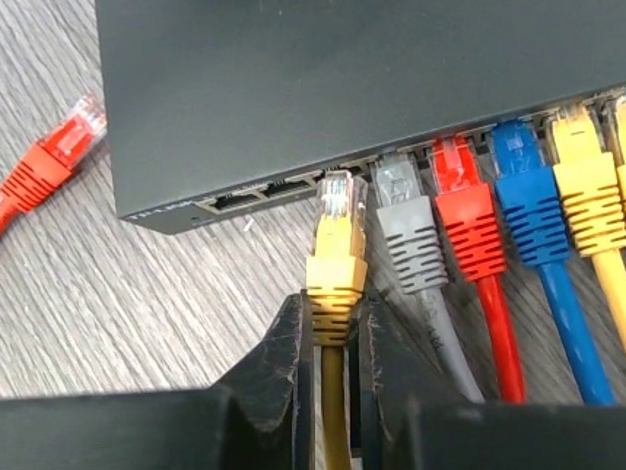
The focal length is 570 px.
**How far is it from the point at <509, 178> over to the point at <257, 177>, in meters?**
About 0.059 m.

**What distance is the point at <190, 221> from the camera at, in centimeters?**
Looks like 16.1 cm.

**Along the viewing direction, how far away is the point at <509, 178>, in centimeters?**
Looks like 12.7 cm.

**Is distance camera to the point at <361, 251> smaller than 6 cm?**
no

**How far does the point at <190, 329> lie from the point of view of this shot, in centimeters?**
The depth is 16.7 cm.

